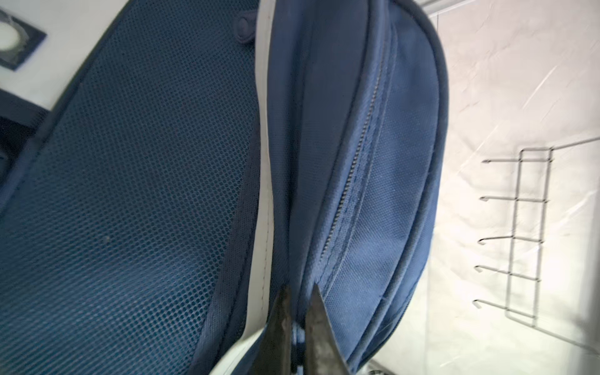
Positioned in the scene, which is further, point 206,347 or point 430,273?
point 430,273

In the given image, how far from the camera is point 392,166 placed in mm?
91

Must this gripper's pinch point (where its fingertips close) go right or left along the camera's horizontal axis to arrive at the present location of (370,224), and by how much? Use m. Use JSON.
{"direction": "right", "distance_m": 0.033}

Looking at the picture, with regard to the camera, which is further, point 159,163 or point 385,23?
point 159,163

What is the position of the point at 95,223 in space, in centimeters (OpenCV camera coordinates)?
(-9.0, 1.8, 9.3)

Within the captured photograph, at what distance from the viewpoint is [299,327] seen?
0.251 feet

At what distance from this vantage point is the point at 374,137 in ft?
0.268

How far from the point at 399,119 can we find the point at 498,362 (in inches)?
29.85

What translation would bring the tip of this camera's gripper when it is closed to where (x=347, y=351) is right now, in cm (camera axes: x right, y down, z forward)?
(2.5, 3.2, 1.3)

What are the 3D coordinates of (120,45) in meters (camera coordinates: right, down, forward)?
(-0.090, -0.064, 0.105)

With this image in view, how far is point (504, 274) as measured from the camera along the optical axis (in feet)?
1.570

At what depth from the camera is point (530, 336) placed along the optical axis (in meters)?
0.466

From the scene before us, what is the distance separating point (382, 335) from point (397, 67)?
0.432ft

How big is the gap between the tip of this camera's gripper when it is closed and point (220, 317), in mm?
45

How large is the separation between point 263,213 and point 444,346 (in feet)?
2.543

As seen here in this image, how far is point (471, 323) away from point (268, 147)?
2.394 ft

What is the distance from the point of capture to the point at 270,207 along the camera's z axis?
102 mm

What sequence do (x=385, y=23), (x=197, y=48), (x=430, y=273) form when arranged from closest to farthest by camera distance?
(x=385, y=23) → (x=197, y=48) → (x=430, y=273)

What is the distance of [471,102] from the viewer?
475 millimetres

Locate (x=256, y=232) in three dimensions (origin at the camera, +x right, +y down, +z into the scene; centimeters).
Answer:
(-2.1, 2.4, 10.3)

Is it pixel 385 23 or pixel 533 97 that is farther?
pixel 533 97

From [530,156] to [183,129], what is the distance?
618 mm

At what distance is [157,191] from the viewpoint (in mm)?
100

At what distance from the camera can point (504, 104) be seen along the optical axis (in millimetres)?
440

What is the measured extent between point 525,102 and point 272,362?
2.026ft

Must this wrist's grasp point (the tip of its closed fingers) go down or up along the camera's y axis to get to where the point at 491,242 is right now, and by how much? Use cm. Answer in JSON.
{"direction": "down", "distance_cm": 8.1}

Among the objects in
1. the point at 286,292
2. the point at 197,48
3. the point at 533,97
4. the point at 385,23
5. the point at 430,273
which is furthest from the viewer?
the point at 430,273
